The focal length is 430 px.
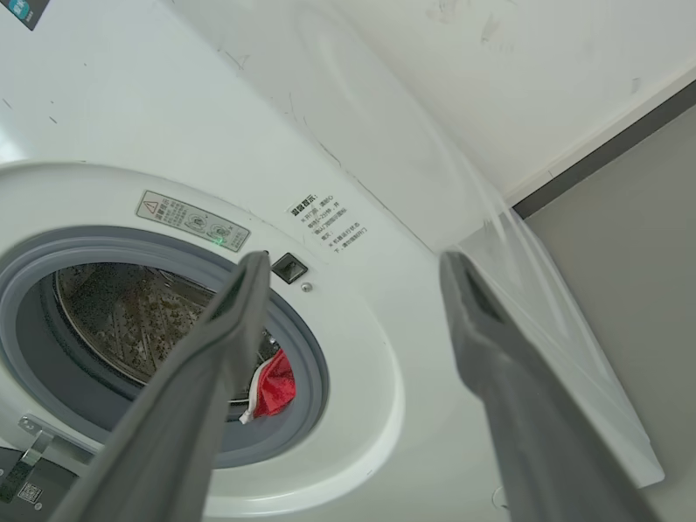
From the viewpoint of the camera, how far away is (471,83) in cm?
78.7

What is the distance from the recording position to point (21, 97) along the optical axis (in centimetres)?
25.7

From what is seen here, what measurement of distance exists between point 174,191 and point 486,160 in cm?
72.1

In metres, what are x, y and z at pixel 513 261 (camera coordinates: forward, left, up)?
(0.518, -0.199, 0.001)

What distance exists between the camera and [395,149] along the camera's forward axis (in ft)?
1.319

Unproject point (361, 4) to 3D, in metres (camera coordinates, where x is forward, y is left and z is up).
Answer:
(0.718, -0.023, 0.443)

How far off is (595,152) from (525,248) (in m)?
0.346

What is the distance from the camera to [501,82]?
2.566ft

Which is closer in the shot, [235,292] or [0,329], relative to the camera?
[235,292]

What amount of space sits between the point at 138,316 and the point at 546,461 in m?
0.769

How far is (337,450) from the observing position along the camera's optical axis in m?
0.494

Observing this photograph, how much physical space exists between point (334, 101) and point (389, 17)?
0.497 metres

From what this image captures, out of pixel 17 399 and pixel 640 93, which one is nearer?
pixel 17 399

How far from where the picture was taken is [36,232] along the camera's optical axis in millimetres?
339

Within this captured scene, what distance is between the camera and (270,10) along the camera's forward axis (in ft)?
1.172

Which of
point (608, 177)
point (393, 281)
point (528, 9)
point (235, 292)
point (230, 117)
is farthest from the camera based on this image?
point (608, 177)

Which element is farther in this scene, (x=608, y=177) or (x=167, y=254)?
(x=608, y=177)

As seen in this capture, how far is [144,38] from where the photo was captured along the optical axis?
0.231m

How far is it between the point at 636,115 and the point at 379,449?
759 mm

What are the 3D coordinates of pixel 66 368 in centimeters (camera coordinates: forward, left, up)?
(49.8, 32.8, -12.5)

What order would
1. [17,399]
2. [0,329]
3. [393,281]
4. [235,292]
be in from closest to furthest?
[235,292], [393,281], [0,329], [17,399]

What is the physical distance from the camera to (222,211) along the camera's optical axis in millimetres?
315

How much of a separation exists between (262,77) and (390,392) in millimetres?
301
